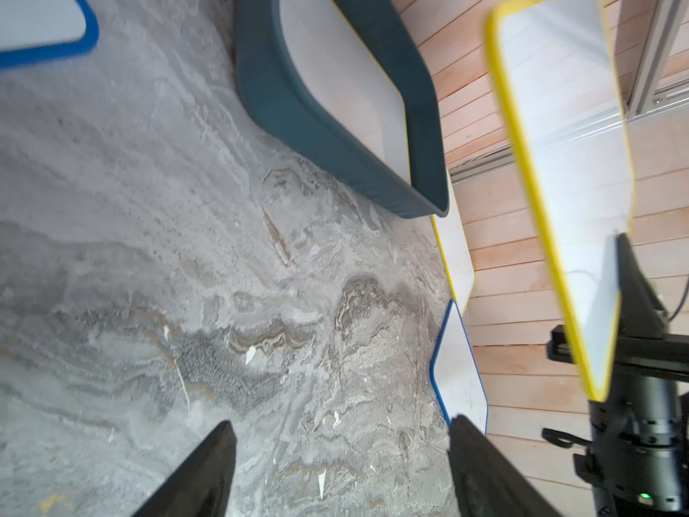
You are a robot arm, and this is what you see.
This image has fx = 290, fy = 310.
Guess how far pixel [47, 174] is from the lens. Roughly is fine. 0.14 m
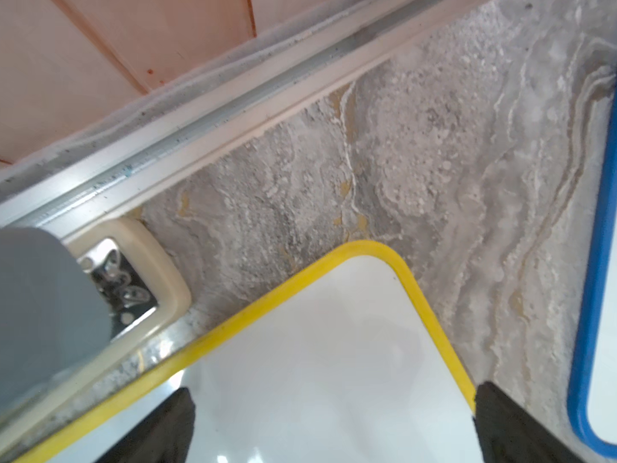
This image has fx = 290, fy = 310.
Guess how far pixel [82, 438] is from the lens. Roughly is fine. 0.11 m
